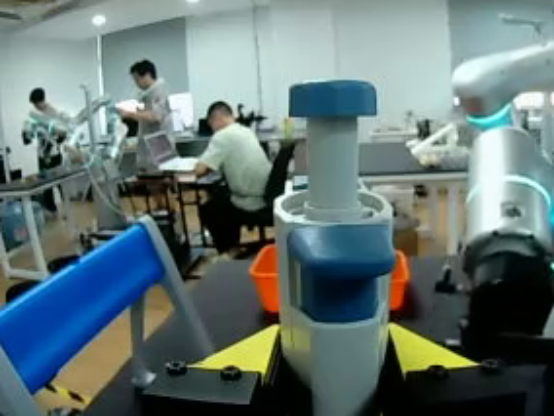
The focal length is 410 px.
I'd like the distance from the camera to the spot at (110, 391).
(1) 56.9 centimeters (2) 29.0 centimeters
1

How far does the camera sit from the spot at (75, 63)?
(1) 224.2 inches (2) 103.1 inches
1

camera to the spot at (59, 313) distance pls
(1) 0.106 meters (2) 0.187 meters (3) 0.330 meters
3

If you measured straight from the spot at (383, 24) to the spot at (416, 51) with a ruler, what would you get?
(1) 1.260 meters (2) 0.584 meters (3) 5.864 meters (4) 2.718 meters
2

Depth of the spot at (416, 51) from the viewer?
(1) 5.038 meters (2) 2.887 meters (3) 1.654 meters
1

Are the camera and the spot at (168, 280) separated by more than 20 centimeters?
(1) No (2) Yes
2

